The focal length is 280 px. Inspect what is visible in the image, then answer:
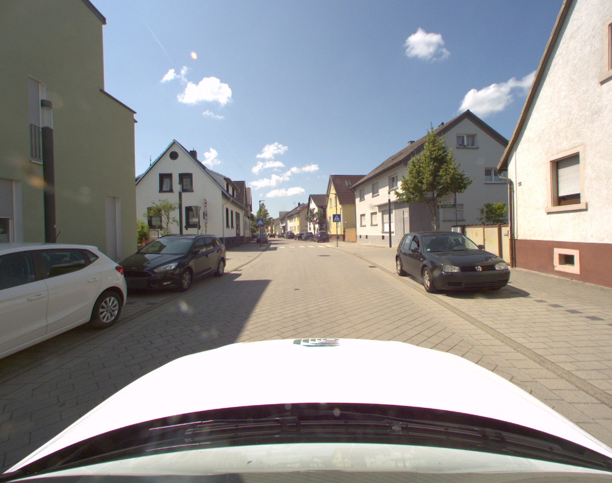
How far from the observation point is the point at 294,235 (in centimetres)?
7024

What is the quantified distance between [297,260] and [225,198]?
13.9 m

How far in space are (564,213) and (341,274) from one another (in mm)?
6418

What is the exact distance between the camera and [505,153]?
31.3 ft

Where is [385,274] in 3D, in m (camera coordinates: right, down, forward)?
(2.73, 1.12, 9.66)

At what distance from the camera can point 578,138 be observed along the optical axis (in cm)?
681

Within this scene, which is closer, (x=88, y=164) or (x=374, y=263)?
(x=88, y=164)

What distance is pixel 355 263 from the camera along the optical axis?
1295 cm

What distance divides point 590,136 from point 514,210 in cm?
322

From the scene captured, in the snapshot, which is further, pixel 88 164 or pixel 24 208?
pixel 88 164

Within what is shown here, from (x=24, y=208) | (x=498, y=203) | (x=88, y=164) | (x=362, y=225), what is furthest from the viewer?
(x=362, y=225)

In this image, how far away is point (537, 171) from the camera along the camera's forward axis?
8.23m

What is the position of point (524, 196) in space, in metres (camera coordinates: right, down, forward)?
(7.09, -1.44, 8.93)

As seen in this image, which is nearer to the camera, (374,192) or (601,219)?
(601,219)

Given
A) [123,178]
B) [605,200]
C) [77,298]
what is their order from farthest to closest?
[123,178]
[605,200]
[77,298]

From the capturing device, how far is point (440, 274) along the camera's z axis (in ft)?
20.9

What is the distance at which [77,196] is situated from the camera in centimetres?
928

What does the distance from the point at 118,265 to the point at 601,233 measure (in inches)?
407

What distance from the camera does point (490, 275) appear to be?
604cm

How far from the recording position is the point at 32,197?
7821 millimetres

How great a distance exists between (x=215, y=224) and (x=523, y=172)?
21312mm

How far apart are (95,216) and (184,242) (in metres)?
4.02

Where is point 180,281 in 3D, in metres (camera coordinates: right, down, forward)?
(-3.21, 0.99, 7.34)
